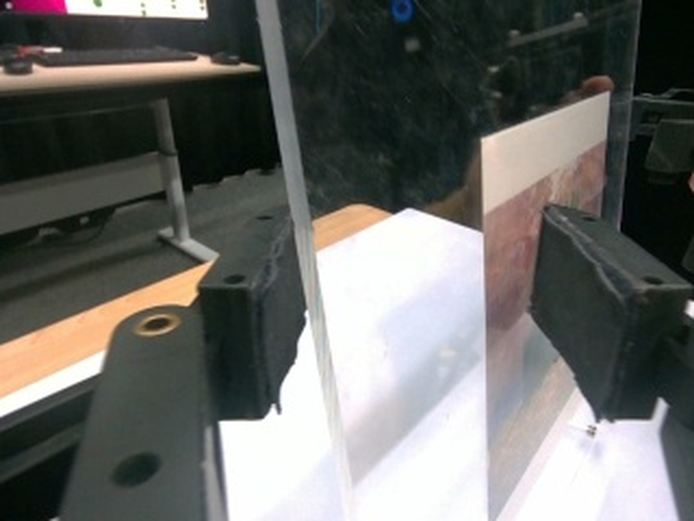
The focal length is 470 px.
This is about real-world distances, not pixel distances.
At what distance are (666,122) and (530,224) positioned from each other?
114 millimetres

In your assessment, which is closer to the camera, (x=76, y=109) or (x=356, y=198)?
(x=356, y=198)

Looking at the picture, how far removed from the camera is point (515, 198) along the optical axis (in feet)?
0.475

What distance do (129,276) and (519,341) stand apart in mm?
1900

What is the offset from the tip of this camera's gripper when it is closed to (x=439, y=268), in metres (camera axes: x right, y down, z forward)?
(0.010, 0.007, 0.020)

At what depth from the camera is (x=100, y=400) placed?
0.060 m

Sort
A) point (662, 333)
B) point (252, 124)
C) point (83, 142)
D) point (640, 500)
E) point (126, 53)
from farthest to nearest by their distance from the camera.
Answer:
point (252, 124) > point (83, 142) > point (126, 53) > point (640, 500) > point (662, 333)

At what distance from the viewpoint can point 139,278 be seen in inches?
72.51

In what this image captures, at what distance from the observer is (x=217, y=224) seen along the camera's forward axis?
7.368 ft

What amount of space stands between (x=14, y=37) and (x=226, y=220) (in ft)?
3.340

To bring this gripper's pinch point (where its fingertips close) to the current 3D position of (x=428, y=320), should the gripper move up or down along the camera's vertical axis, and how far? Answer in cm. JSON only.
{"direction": "down", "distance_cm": 2.1}

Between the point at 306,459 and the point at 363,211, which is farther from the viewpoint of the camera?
the point at 306,459

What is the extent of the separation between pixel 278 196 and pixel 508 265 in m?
2.515

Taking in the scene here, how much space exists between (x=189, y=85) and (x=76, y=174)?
2.210 ft

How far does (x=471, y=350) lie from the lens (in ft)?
0.473

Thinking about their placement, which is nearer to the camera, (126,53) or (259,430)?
(259,430)

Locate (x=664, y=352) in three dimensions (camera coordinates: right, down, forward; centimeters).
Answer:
(5.2, 1.5, 7.2)

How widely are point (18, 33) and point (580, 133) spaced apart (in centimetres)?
183.6

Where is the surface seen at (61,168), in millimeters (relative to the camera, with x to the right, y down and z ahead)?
(-1064, -347, 1863)

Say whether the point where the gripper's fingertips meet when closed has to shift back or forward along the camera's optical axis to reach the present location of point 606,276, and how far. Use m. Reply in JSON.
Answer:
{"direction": "back", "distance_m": 0.027}

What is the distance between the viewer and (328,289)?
0.095 metres

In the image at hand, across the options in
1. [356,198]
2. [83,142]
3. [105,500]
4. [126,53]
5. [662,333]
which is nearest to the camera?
[105,500]

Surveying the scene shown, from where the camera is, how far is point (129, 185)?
1819 mm

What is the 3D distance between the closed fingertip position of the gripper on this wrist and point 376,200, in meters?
0.012

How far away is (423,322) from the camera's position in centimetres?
12.7

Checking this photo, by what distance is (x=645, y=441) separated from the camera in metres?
0.329

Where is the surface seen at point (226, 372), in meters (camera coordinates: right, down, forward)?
(-0.020, 0.019, 0.081)
